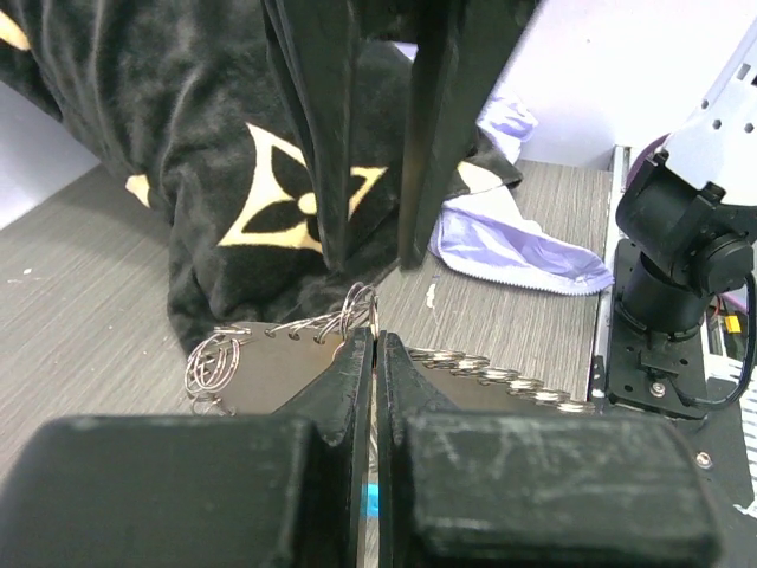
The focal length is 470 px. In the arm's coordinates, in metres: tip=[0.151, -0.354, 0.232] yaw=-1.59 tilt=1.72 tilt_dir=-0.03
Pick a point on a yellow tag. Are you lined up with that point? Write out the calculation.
Yellow tag: at (731, 320)
Where the gripper would land if lowered straight down: (401, 562)
Error right in the image ≈ 0.303 m
Error up in the image ≈ 0.187 m
Image right, in the arm's axes = (cos(yaw), sin(yaw)) = (cos(-1.59), sin(-1.59)) = (-0.019, -1.000)
Image up, in the arm's axes = (-sin(yaw), cos(yaw)) = (1.000, -0.019)
Move = error right * image right + error up * image up = 0.303 * (-0.019, -1.000) + 0.187 * (1.000, -0.019) = (0.181, -0.307) m
Goal = tip + move = (0.151, -0.354) + (0.181, -0.307) = (0.332, -0.661) m
Length of the move = sqrt(0.181^2 + (-0.307)^2) = 0.356 m
Lined up (within 0.02 m)? 0.356 >= 0.02, so no
